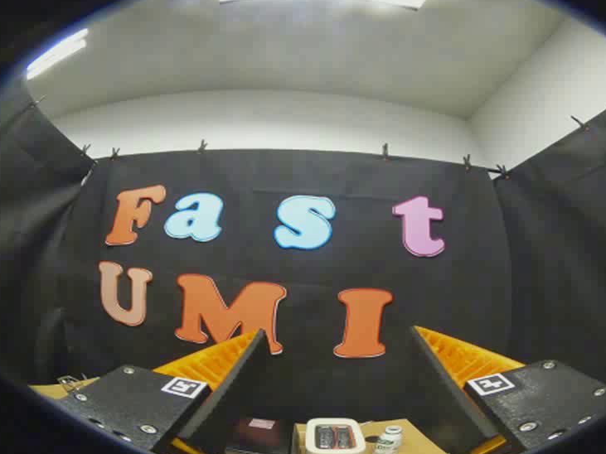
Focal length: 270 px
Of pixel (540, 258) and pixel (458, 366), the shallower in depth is pixel (458, 366).
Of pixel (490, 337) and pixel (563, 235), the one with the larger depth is pixel (490, 337).
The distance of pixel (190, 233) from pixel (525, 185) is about 114 cm.
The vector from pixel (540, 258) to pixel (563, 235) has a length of 12 cm.
